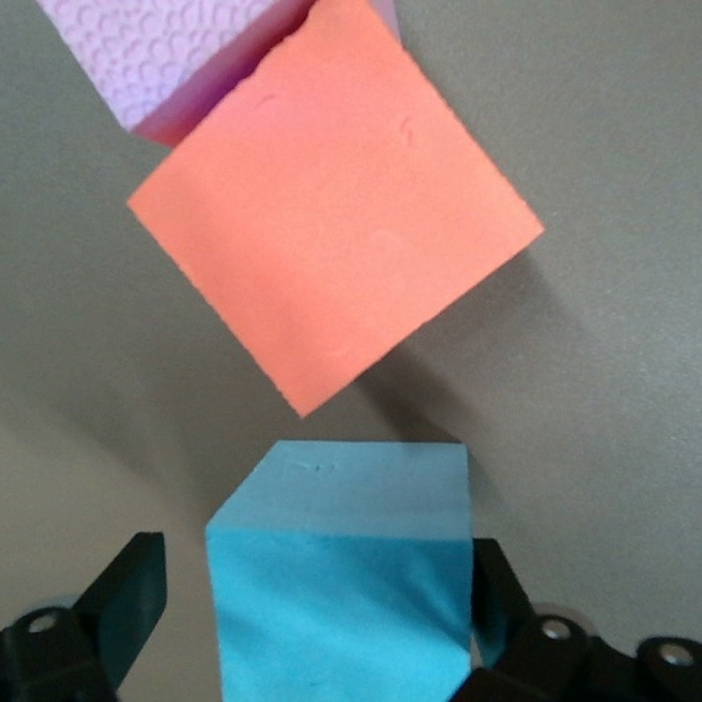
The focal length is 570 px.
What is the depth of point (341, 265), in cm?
11.3
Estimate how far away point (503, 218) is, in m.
0.11
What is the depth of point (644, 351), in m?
0.16
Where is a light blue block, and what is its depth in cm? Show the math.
Location: (340, 547)
Edges: (211, 571), (470, 571)
Size in the image = 470 - 211 = 259 px
True size ≈ 5.7 cm
Depth = focal length * true size / size in the image = 570 * 5.7 / 259 = 12.5 cm
